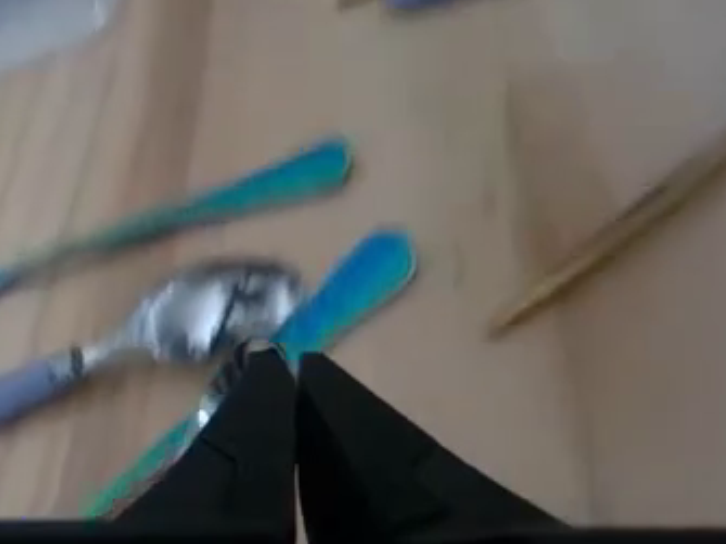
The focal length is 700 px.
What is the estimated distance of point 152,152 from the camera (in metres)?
0.262

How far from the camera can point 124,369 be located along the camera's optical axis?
0.692ft

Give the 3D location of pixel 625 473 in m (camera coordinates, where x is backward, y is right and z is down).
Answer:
(-0.163, 0.055, 0.044)

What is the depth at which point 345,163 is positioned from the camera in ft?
0.756

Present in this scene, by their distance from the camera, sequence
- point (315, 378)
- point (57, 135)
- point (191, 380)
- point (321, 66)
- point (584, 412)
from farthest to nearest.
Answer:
1. point (57, 135)
2. point (321, 66)
3. point (191, 380)
4. point (584, 412)
5. point (315, 378)

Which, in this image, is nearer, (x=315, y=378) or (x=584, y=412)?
(x=315, y=378)

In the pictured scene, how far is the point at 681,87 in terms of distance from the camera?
215 millimetres

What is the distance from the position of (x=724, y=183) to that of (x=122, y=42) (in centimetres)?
24.7

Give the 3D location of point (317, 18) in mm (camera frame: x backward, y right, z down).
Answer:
(-279, -19, -101)

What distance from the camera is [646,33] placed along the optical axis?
0.229m

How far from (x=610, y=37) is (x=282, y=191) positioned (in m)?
0.112

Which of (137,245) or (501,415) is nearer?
(501,415)

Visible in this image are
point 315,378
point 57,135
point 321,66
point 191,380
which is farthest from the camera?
point 57,135

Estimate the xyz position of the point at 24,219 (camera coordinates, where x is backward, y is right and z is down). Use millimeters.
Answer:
(-263, -135, -21)

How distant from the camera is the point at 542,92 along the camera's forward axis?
227mm

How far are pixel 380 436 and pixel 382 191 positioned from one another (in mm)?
151

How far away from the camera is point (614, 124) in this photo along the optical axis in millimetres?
214

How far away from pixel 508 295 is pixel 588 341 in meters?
0.023

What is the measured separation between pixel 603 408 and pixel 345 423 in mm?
108

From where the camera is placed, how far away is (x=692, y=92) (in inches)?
8.39

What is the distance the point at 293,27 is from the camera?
280 mm

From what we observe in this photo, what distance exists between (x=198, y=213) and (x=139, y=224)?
0.92 inches

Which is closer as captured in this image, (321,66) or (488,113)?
(488,113)
